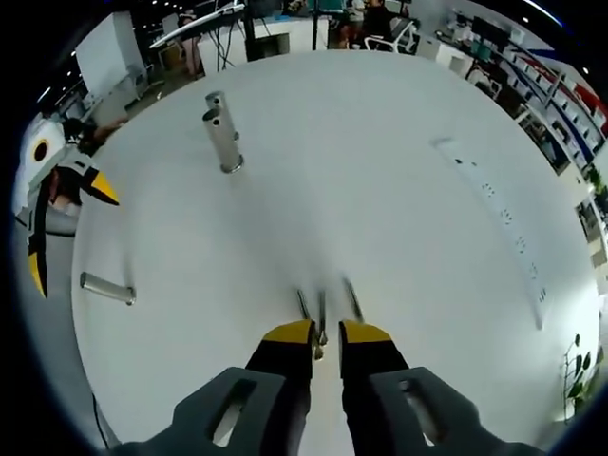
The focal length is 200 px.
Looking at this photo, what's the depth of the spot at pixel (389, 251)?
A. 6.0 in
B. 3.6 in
A.
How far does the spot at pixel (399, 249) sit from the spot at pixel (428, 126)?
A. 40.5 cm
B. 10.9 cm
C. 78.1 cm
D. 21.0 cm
D.
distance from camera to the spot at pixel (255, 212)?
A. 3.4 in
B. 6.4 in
B.
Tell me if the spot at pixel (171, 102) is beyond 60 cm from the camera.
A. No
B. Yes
A.
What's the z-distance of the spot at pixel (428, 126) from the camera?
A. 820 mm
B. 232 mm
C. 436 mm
B.
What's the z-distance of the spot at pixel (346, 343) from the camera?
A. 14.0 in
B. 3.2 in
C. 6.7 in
B.
